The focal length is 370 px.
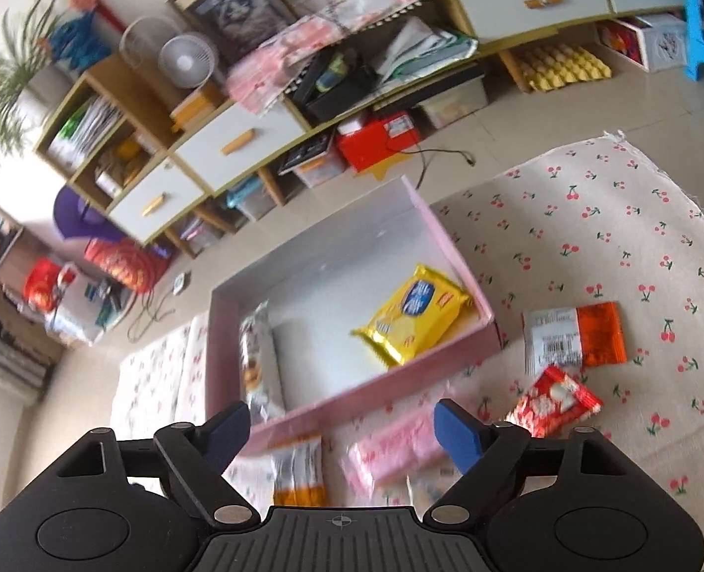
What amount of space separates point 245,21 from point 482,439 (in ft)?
4.14

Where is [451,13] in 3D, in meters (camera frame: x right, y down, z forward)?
(0.274, -0.754, 0.785)

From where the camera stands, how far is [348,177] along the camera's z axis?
111.7 centimetres

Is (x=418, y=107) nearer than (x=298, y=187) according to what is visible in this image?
Yes

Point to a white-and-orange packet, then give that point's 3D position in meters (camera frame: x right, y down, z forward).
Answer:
[575, 335], at (0.153, 0.031, 0.218)

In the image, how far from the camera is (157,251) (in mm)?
1400

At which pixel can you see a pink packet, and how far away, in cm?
(394, 454), 22.2 cm

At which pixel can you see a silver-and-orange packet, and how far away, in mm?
(300,471), 259 mm

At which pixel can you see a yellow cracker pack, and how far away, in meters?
(414, 313), 0.282 meters

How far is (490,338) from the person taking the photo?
9.27 inches

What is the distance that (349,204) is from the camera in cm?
37.0

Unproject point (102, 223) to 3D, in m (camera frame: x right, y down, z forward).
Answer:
(-0.961, -0.265, 1.191)

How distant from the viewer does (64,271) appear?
137.6 centimetres

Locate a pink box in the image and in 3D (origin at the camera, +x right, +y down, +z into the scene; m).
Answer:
[461, 268], at (0.084, -0.014, 0.279)

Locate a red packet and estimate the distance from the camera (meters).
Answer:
(557, 397), 0.193 meters

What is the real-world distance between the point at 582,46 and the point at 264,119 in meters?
1.13

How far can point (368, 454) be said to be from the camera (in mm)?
233

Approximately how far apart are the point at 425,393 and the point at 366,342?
61 mm

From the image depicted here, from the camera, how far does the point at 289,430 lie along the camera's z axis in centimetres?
27.1

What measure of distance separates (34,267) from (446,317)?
6.436 ft

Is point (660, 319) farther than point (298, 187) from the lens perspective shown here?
No

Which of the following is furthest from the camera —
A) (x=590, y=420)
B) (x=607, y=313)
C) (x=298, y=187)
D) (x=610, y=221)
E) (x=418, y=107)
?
(x=298, y=187)

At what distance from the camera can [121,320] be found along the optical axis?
1502 millimetres
